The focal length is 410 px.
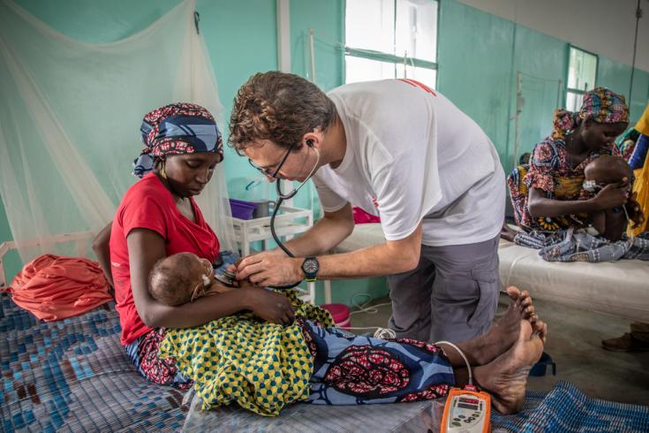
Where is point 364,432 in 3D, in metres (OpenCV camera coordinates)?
(0.10, 0.55, 1.05)

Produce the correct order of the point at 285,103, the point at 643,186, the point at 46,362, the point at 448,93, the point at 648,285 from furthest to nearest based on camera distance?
the point at 448,93 → the point at 643,186 → the point at 648,285 → the point at 46,362 → the point at 285,103

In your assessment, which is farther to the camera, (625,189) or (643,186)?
(643,186)

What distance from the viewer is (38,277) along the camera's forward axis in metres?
1.84

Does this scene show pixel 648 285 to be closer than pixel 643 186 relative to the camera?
Yes

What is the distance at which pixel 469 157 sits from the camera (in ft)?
4.20

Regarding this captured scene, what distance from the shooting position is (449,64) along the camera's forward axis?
4.19 meters

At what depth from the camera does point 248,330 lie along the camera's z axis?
125cm

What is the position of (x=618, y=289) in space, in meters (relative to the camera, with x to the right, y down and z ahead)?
(1.48, 0.37, 2.07)

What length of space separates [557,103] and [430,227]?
5620 mm

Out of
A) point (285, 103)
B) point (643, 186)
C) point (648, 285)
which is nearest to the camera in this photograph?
point (285, 103)

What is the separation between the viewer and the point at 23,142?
6.13 ft

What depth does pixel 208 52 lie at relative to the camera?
2621 millimetres

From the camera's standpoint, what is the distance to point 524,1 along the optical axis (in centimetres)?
492

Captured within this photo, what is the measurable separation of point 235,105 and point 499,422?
1110 mm

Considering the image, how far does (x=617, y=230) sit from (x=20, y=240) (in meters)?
3.24

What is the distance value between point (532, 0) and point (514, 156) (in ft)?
6.33

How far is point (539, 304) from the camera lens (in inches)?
142

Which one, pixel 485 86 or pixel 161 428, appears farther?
pixel 485 86

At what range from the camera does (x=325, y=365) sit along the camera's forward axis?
1.25 metres

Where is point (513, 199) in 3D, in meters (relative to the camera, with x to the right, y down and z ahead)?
(1.28, -0.12, 2.78)

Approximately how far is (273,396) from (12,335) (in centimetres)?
130

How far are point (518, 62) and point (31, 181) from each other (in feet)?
17.0
